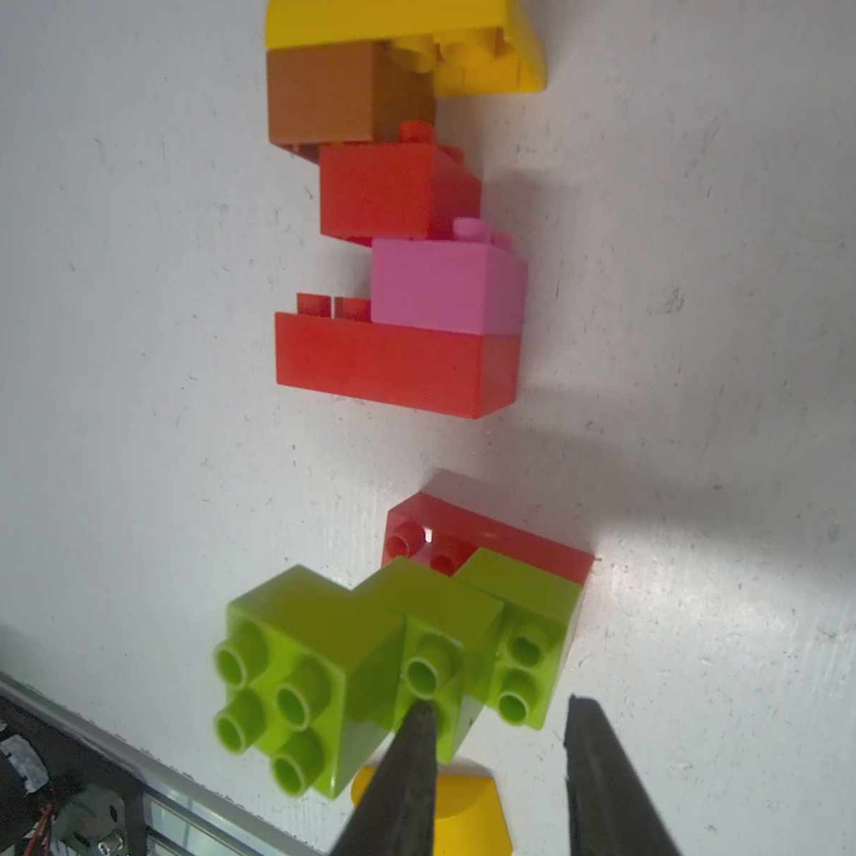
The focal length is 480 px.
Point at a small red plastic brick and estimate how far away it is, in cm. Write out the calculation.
Position in the image: (463, 530)
Edge pixels: (386, 526), (594, 560)
Apparent span = √((594 - 386)² + (560 - 526)²) = 211 px
Actual span ≈ 6.2 cm
Depth = focal length · actual span / apparent span = 480 · 6.2 / 211 = 14.1 cm
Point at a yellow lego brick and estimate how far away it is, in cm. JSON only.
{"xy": [463, 40], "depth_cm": 10.5}
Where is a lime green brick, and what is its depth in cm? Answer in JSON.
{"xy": [306, 658], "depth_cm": 8.8}
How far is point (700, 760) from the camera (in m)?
0.146
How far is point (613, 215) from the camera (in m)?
0.123
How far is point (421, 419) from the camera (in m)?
0.155
